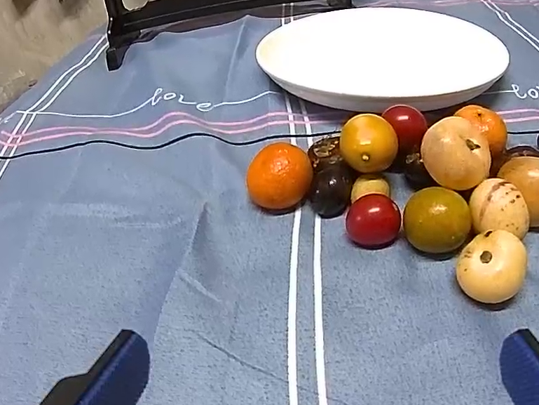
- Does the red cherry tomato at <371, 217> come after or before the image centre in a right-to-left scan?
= before
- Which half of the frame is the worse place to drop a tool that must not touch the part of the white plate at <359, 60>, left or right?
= right
